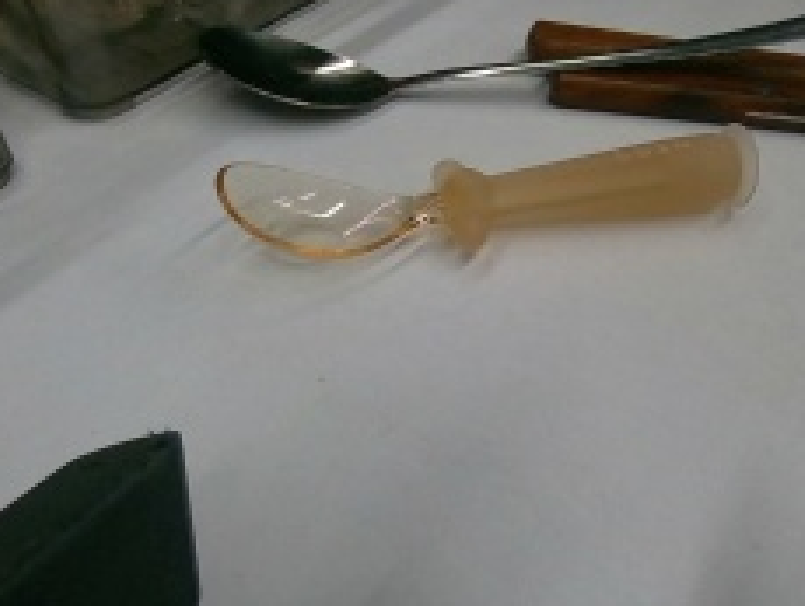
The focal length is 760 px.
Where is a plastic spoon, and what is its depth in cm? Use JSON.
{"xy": [313, 215], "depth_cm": 16.8}
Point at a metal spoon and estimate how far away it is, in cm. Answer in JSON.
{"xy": [292, 71], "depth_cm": 19.9}
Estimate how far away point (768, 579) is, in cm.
13.7
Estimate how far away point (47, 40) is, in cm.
18.2
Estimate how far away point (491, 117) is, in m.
0.218
